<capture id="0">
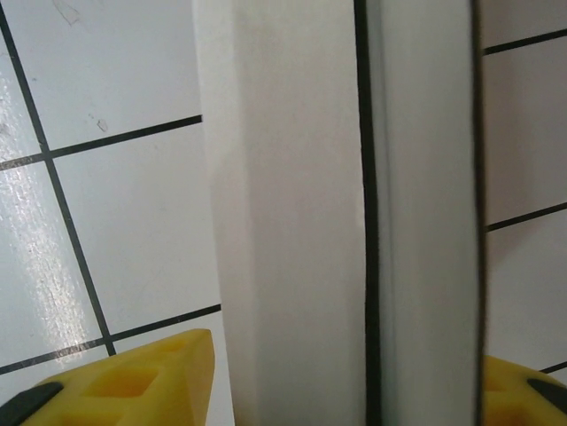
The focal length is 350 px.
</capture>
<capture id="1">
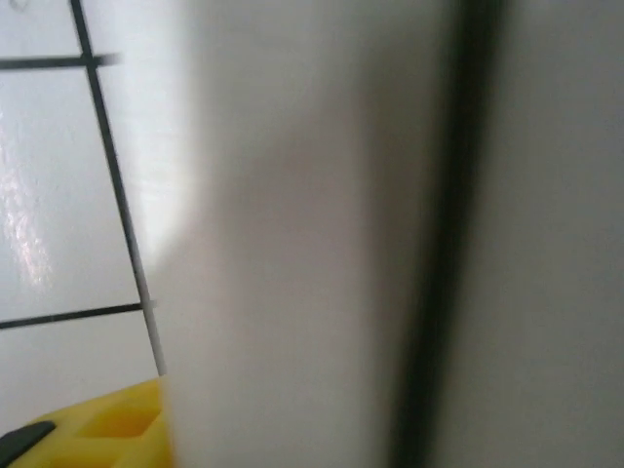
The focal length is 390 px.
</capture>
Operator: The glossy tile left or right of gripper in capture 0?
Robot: left
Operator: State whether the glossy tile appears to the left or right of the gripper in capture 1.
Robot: left
